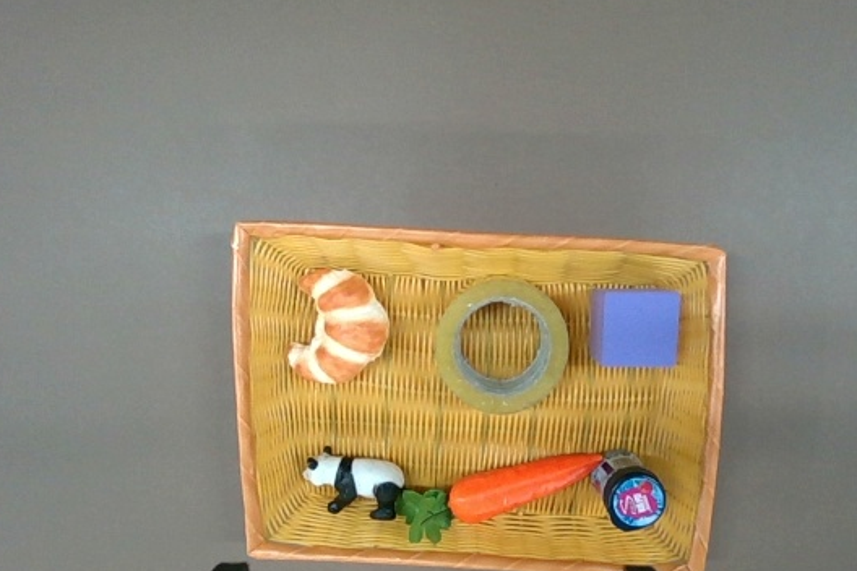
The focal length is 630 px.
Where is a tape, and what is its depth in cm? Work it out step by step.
Location: (494, 394)
Edges: (454, 392), (548, 298)
Size in pixels = √((548 − 454)² + (392 − 298)²) = 133 px
Actual size ≈ 10.9 cm
Distance = focal length × actual size / size in pixels = 630 × 10.9 / 133 = 51.6 cm
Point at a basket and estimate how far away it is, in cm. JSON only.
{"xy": [396, 414], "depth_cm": 58.2}
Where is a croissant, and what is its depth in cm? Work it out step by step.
Location: (353, 325)
Edges: (332, 384), (349, 272)
Size in pixels = √((349 − 332)² + (384 − 272)²) = 113 px
Actual size ≈ 9.7 cm
Distance = focal length × actual size / size in pixels = 630 × 9.7 / 113 = 54.1 cm
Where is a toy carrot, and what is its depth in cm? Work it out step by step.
Location: (482, 495)
Edges: (451, 504), (594, 468)
Size in pixels = √((594 − 451)² + (504 − 468)²) = 147 px
Actual size ≈ 13.3 cm
Distance = focal length × actual size / size in pixels = 630 × 13.3 / 147 = 57.0 cm
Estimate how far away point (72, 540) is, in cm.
60.7
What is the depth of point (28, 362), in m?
0.582
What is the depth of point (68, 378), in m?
0.584
